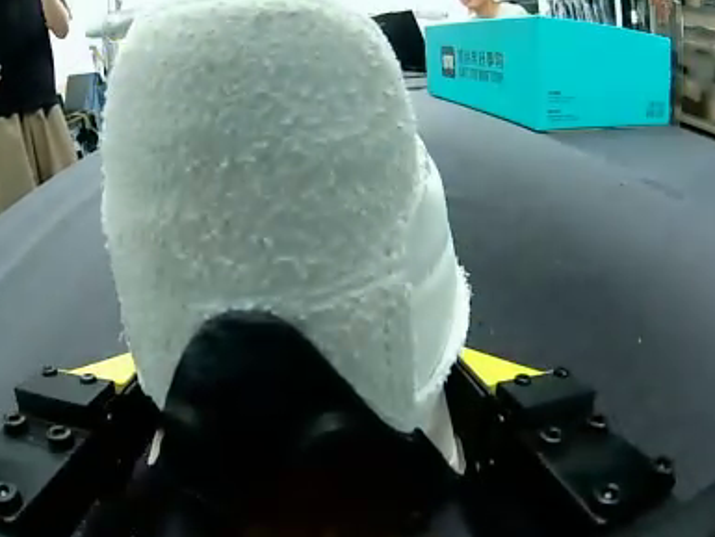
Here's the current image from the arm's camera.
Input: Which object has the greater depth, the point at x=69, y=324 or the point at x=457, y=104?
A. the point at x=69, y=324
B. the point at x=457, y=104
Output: B. the point at x=457, y=104
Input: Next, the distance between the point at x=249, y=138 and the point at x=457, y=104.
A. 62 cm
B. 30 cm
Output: A. 62 cm
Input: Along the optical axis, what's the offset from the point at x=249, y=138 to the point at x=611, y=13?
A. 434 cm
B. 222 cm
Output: B. 222 cm
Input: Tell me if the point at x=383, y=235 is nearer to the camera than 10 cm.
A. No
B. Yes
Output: B. Yes
